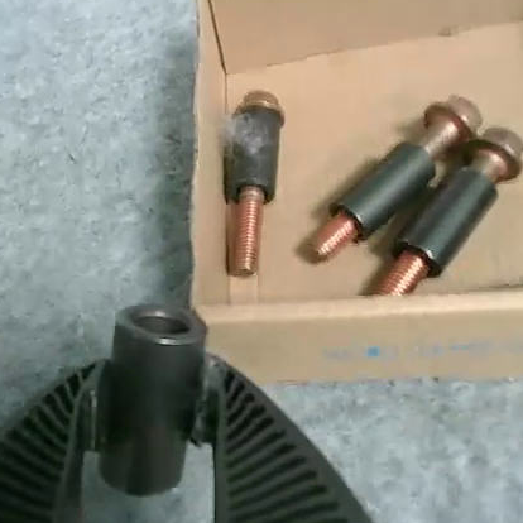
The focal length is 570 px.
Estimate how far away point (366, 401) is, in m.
0.170
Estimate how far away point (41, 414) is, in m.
0.105
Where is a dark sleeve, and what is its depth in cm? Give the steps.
Location: (147, 404)
Edges: (134, 494), (165, 306)
Span in pixels = sqrt((165 - 134)^2 + (494 - 306)^2) = 191 px
Actual span: about 4.0 cm
Depth = focal length * actual span / span in pixels = 570 * 4.0 / 191 = 11.9 cm
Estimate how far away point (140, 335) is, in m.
0.112
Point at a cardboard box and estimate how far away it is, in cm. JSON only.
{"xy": [368, 341], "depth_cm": 14.5}
